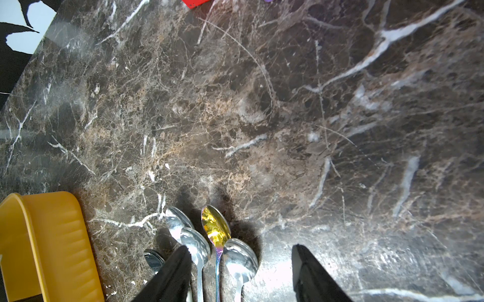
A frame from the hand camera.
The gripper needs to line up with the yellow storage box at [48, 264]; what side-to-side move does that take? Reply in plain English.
The left-right offset of the yellow storage box at [48, 264] with respect to the end effector is 26.7 cm to the left.
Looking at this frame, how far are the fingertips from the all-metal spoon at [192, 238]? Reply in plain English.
The gap between the jaw tips and the all-metal spoon at [192, 238] is about 10.4 cm.
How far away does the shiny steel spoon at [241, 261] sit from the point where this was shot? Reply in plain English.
The shiny steel spoon at [241, 261] is at a depth of 15.9 cm.
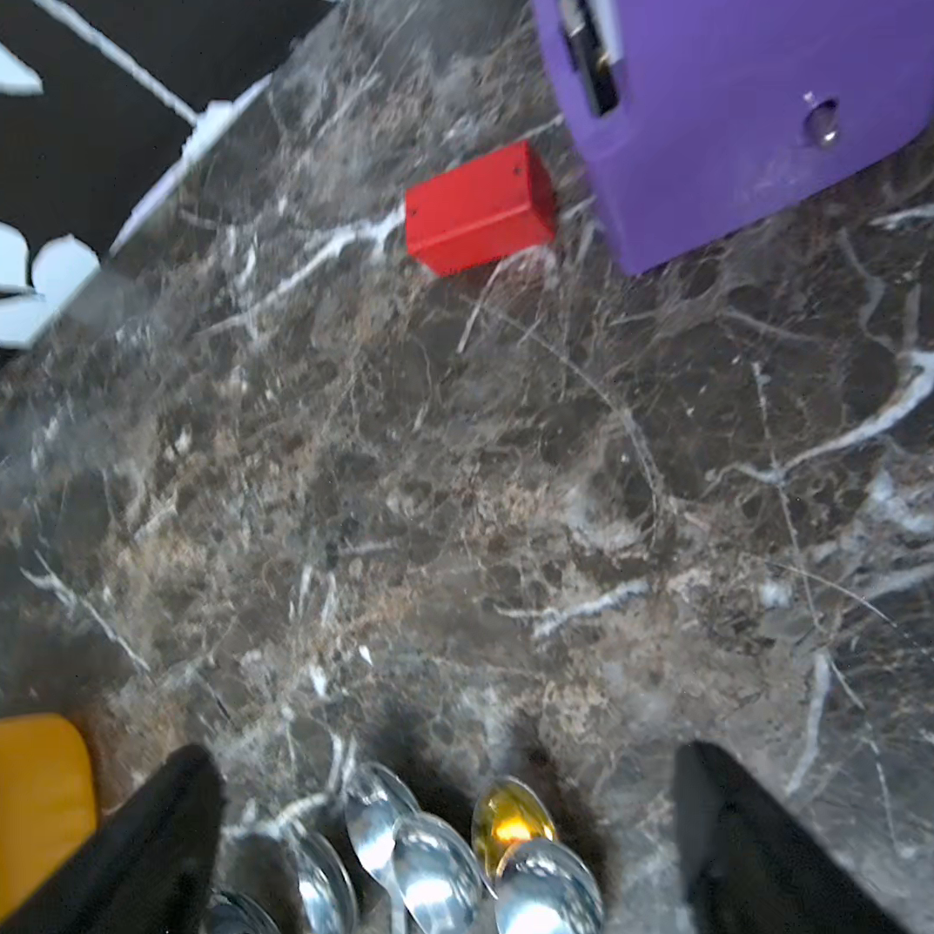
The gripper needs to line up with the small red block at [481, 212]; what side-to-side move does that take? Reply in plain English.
The left-right offset of the small red block at [481, 212] with respect to the end effector is 1.4 cm to the right.
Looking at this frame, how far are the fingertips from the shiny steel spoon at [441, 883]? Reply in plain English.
The gap between the jaw tips and the shiny steel spoon at [441, 883] is about 16.1 cm.
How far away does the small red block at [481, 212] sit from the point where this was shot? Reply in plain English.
The small red block at [481, 212] is at a depth of 23.6 cm.
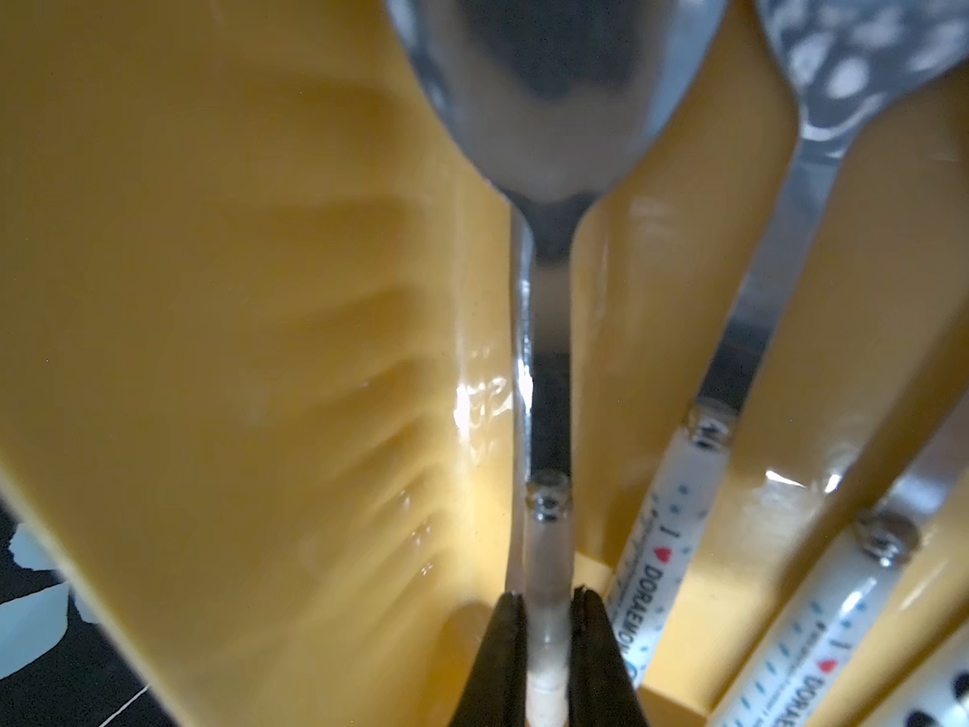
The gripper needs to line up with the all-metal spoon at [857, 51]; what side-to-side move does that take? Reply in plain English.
The left-right offset of the all-metal spoon at [857, 51] with respect to the end effector is 3.5 cm to the right.
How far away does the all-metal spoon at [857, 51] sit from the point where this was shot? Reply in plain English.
The all-metal spoon at [857, 51] is at a depth of 4.6 cm.
